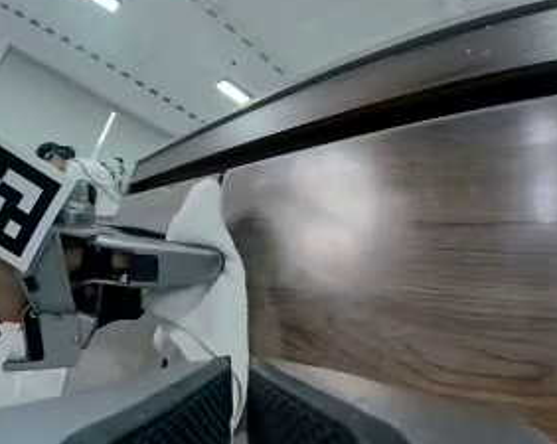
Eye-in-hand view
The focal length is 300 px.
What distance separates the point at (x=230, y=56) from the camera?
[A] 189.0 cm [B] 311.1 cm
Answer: [B]
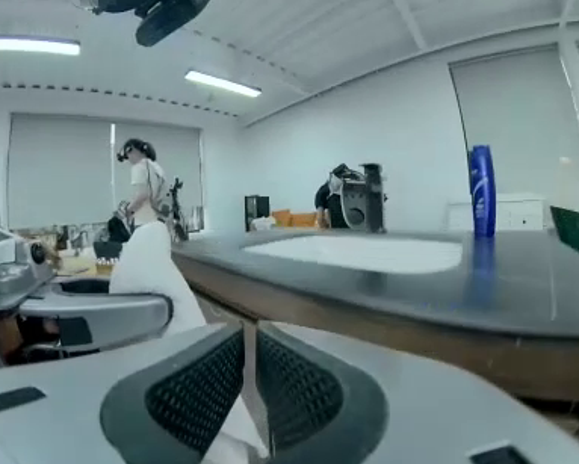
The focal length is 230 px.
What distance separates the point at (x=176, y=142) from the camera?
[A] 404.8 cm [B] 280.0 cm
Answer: [A]
